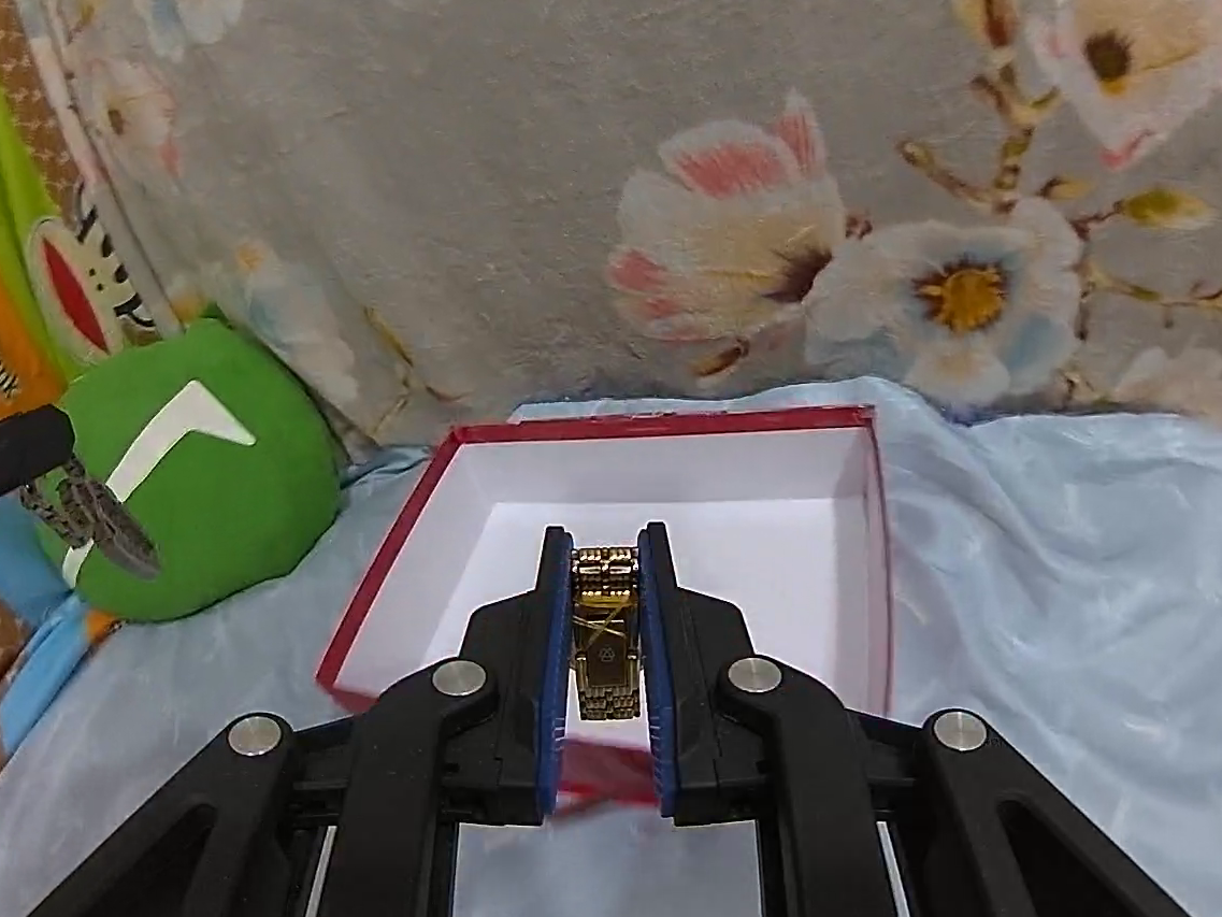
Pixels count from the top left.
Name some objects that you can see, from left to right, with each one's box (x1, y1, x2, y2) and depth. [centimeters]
- green pillow: [38, 318, 340, 621], 57.3 cm
- white box with red rim: [316, 407, 891, 802], 48.4 cm

